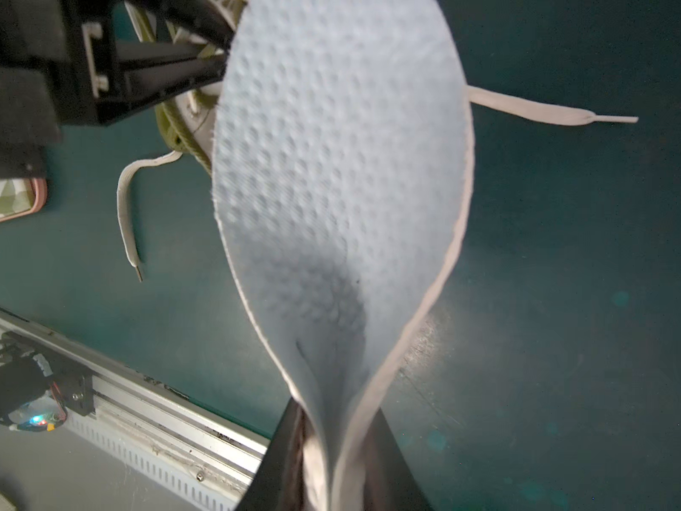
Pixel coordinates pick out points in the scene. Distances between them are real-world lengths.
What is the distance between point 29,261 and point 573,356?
65.9cm

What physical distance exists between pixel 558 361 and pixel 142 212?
1.366ft

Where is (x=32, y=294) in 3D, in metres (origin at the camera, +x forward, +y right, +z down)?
(0.407, -0.472, 0.056)

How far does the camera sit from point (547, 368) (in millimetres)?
222

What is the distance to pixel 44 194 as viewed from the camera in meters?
0.349

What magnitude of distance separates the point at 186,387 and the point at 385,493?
13.81 inches

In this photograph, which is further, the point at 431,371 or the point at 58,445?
the point at 58,445

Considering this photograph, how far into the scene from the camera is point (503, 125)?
20.6 centimetres

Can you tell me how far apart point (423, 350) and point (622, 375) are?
129 mm

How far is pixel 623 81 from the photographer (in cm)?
18.5

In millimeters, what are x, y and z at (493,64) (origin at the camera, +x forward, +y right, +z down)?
(202, 104, -123)

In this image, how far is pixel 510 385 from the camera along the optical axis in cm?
23.1

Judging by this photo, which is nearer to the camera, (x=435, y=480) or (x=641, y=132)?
(x=641, y=132)

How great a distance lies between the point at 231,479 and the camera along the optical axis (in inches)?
13.24

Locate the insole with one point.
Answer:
(344, 178)

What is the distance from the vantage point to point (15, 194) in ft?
1.160

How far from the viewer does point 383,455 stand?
7.4 centimetres

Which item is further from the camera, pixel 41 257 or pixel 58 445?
pixel 58 445
